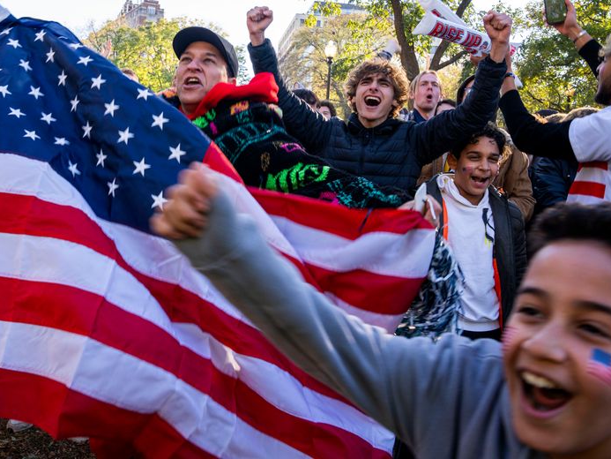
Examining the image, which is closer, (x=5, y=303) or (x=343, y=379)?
(x=343, y=379)

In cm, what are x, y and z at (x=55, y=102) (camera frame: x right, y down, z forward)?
(-119, -60, 279)

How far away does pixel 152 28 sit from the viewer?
47973 millimetres

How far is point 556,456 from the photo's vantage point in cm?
119

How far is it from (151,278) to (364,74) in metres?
2.17

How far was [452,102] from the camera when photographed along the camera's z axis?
575 cm

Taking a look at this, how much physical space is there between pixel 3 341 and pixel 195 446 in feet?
2.85

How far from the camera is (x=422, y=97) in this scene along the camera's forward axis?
19.0 ft

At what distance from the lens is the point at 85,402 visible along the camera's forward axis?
2183 millimetres

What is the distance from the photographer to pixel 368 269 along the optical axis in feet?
8.28

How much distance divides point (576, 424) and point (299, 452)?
4.80 feet

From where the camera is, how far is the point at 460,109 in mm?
3478

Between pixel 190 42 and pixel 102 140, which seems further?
pixel 190 42

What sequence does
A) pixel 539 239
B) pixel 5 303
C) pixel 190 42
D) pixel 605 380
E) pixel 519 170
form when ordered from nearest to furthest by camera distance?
pixel 605 380
pixel 539 239
pixel 5 303
pixel 190 42
pixel 519 170

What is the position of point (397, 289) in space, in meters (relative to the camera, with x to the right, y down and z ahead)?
(0.39, 0.26, 2.50)

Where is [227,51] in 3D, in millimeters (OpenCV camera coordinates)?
(-455, -1043, 3429)

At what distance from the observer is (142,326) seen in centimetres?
233

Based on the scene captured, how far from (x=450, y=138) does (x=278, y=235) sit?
62.3 inches

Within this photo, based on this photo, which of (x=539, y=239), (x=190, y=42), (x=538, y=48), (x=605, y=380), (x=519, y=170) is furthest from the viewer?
(x=538, y=48)

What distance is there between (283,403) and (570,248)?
1440 millimetres

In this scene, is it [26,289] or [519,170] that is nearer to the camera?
[26,289]

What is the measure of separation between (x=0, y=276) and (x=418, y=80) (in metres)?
4.55

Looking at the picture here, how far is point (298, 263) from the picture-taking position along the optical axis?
2490mm
